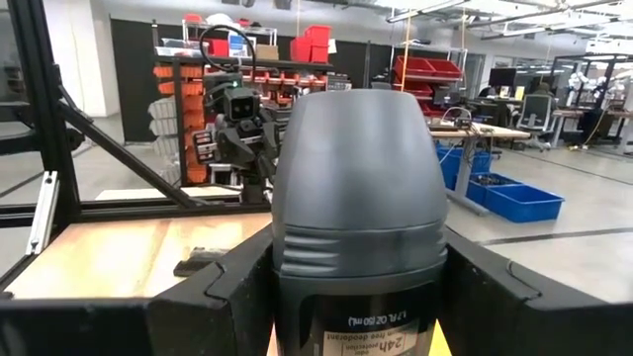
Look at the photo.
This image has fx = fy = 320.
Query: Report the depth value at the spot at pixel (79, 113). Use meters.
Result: ~0.597 m.
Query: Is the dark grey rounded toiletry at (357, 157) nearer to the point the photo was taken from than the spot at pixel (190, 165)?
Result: Yep.
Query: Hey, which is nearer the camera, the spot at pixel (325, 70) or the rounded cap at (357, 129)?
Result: The rounded cap at (357, 129).
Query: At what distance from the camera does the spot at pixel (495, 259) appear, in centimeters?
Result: ~7.4 cm.
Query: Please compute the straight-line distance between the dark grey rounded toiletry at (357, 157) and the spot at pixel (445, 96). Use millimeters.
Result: ~4222 mm.
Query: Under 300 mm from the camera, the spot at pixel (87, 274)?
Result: Nope.
